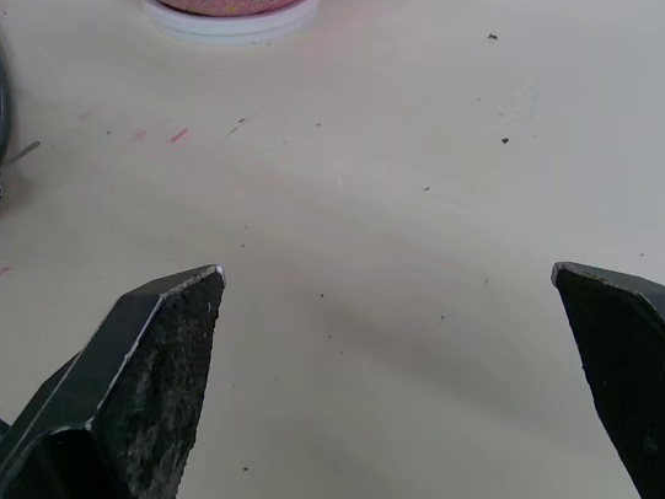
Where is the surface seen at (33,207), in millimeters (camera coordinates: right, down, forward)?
(-133, -19, 214)

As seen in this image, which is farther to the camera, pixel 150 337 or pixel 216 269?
pixel 216 269

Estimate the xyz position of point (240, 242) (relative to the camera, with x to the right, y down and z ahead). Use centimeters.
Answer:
(-3.7, -0.3, 19.7)

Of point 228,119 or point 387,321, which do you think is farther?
point 228,119

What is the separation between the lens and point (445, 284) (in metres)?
0.177

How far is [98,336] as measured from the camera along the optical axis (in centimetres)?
6.7

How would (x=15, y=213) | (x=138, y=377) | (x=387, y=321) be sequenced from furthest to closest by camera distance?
(x=15, y=213)
(x=387, y=321)
(x=138, y=377)

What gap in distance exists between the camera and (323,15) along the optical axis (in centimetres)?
32.7

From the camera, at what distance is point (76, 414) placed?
0.056 m

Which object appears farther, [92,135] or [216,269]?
[92,135]

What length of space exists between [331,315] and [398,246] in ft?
0.146

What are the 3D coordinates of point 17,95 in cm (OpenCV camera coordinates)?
(-17.5, -8.6, 26.8)

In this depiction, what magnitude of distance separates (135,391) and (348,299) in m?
0.116

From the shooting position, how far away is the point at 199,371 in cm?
8.7

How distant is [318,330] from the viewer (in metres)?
0.163

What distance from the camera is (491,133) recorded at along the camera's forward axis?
241 millimetres

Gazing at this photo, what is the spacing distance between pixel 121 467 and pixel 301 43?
11.43 inches

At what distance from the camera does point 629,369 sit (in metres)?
0.074

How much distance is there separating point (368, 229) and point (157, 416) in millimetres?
142

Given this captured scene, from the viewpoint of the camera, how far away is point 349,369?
149 millimetres

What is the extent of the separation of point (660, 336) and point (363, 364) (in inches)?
3.71

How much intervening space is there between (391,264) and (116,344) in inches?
5.23

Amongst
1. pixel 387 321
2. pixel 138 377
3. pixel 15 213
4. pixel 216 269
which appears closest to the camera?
pixel 138 377
